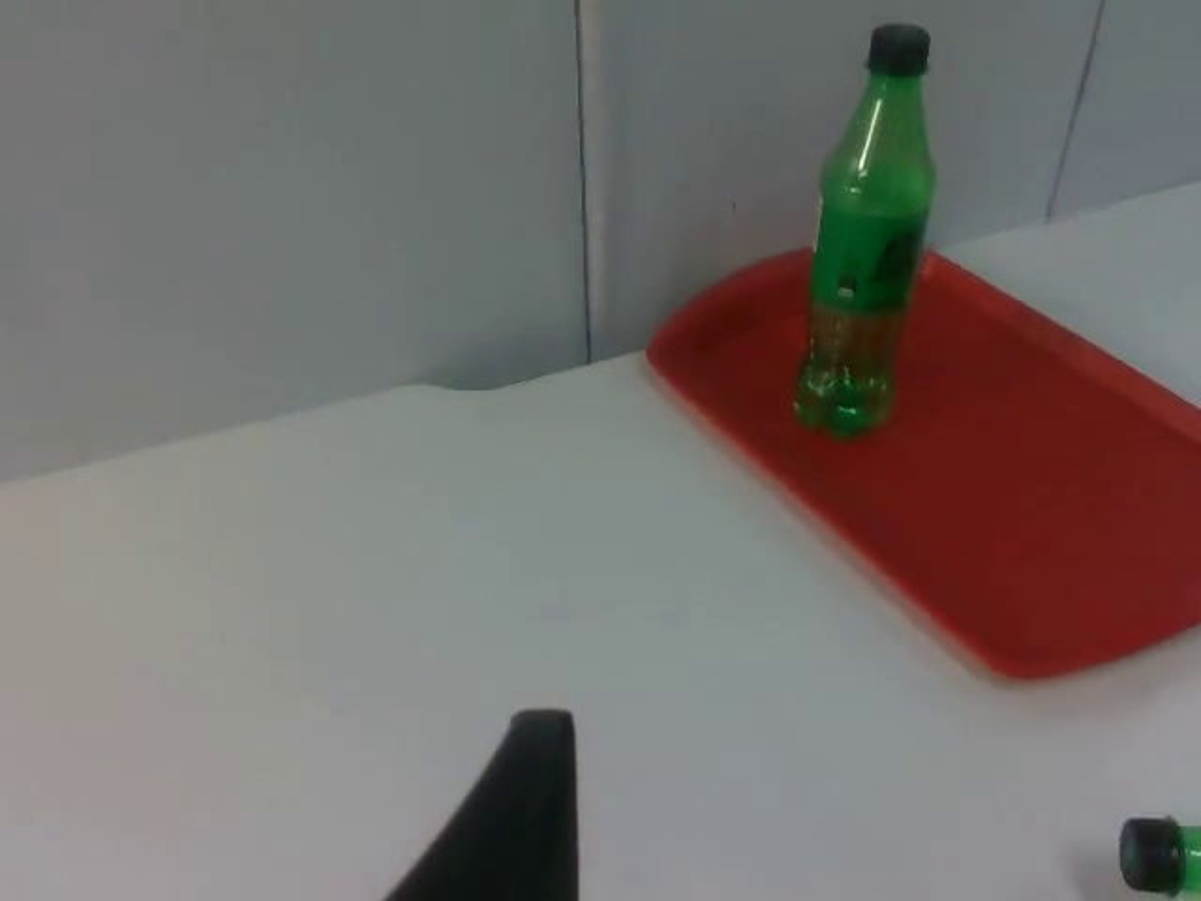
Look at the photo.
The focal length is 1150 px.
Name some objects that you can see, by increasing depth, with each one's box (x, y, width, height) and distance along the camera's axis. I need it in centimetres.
1. green plastic bottle: [796, 24, 140, 411], 60.9 cm
2. red tray: [647, 252, 554, 428], 67.7 cm

